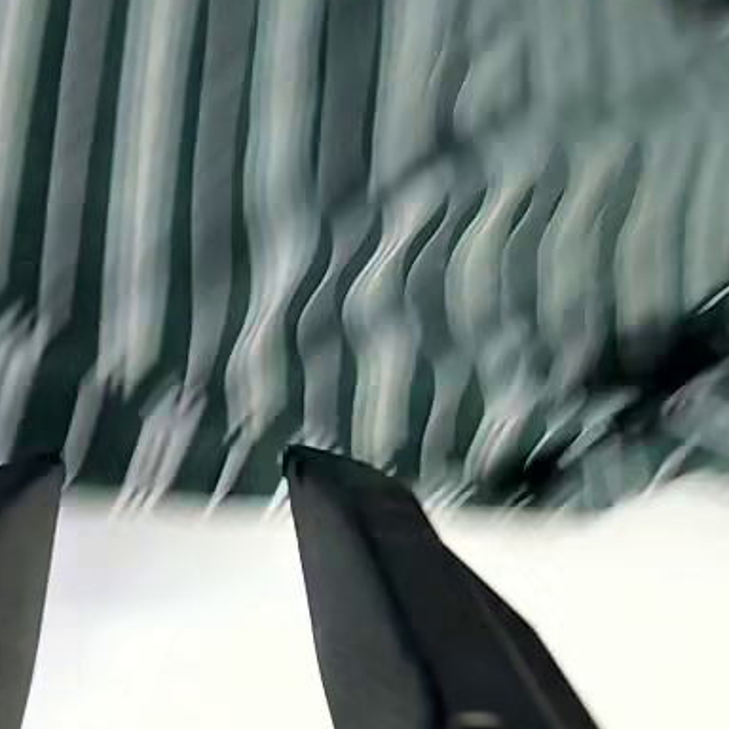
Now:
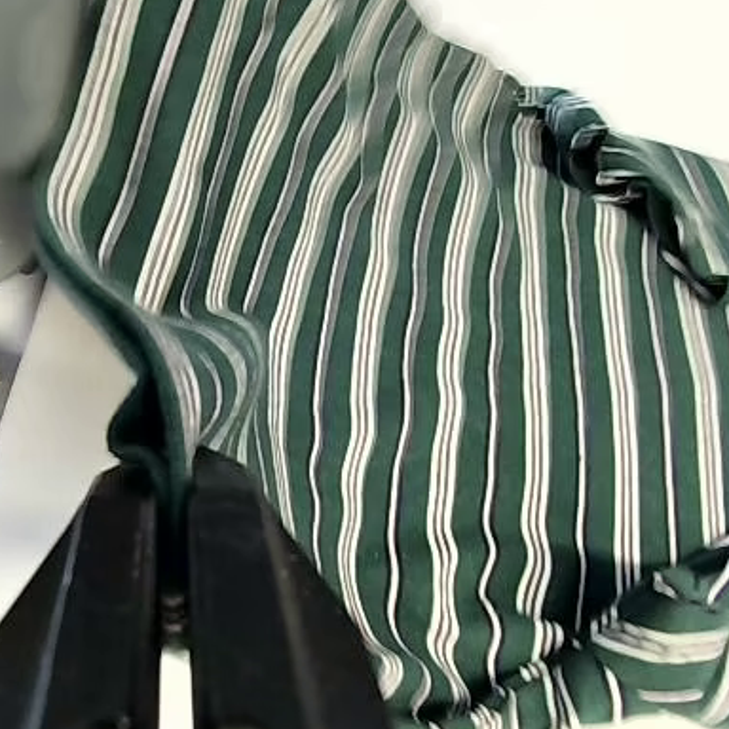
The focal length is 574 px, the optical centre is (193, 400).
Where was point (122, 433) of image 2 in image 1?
on the gripper
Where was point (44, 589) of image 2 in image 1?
on the gripper
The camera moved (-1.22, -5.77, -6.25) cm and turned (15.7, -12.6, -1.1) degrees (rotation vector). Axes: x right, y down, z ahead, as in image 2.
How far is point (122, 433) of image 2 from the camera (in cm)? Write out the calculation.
Same point in image 1: it moves with the camera, so can't triangulate
Depth by eye: about 8.9 cm
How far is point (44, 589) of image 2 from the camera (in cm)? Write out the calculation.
Same point in image 1: it moves with the camera, so can't triangulate
Depth by eye: about 6.5 cm
